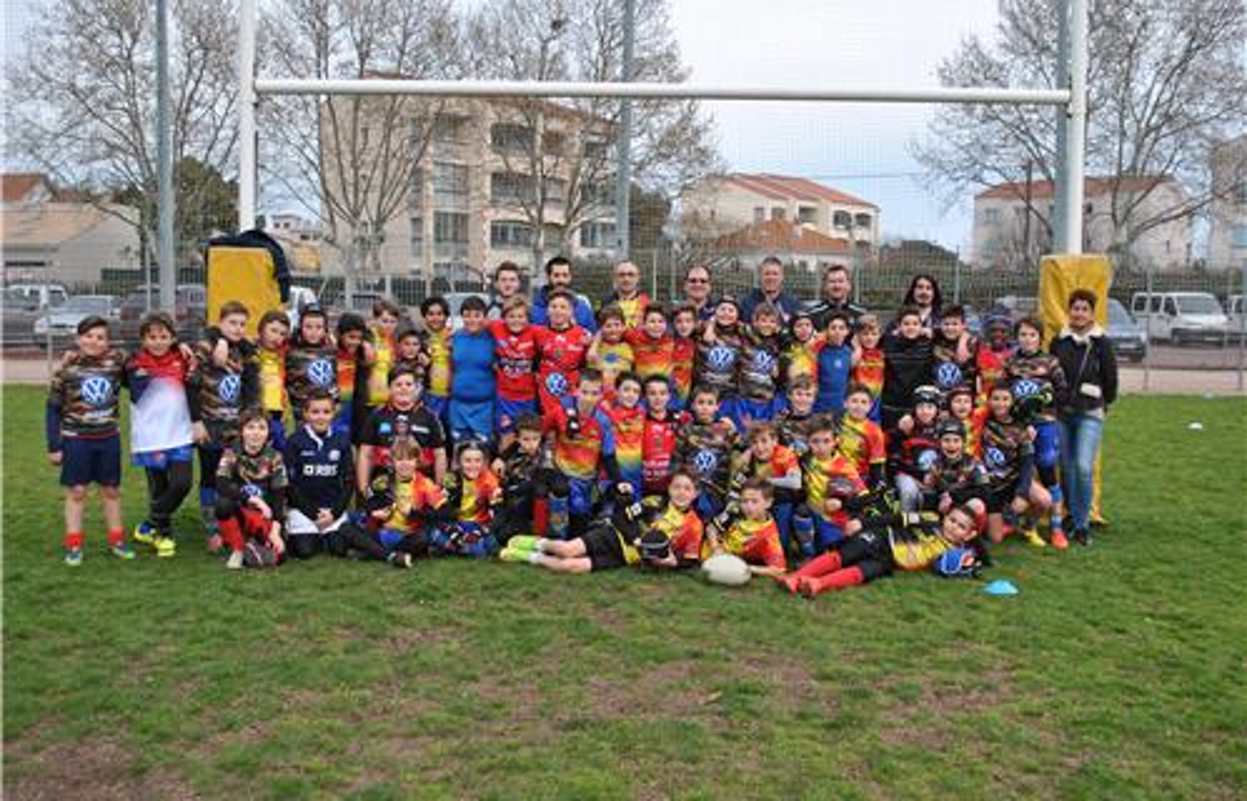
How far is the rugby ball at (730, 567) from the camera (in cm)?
581.2
